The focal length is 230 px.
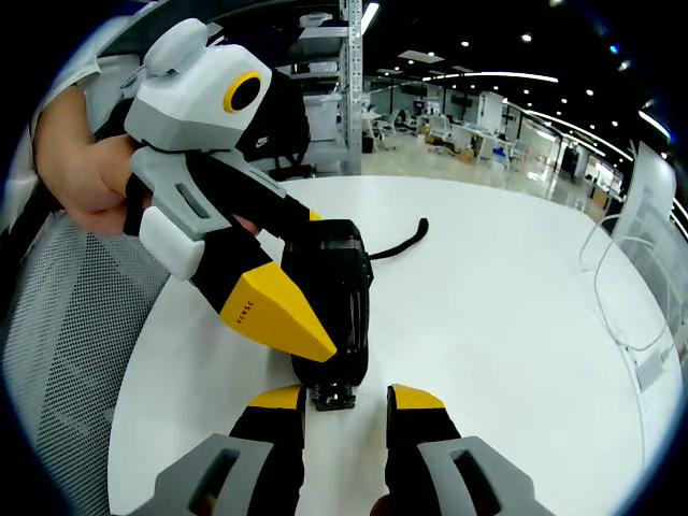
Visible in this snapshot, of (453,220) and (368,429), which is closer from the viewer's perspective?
(368,429)

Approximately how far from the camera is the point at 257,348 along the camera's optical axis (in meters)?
0.16

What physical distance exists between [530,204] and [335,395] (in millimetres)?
575

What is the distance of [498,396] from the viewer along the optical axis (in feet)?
0.41

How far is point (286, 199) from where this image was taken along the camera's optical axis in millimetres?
157

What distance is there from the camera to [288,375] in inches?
5.81

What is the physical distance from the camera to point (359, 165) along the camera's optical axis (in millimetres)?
895

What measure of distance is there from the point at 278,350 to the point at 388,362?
3.27 inches

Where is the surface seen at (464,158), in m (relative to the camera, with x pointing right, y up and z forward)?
(2.078, 2.036, 3.277)

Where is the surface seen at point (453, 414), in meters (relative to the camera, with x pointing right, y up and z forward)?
(0.071, -0.095, 0.120)

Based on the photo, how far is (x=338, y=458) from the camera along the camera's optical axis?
0.10 m

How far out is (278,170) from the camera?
2.921 ft

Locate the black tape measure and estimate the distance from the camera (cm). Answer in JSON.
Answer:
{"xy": [344, 291], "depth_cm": 10.8}

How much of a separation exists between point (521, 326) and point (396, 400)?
166 millimetres

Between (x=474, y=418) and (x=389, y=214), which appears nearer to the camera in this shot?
(x=474, y=418)

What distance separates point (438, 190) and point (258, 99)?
0.38 meters

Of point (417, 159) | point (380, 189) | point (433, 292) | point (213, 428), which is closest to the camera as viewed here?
point (213, 428)

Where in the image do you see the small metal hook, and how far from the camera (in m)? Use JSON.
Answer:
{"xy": [334, 397], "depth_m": 0.120}

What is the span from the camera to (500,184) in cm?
257.5
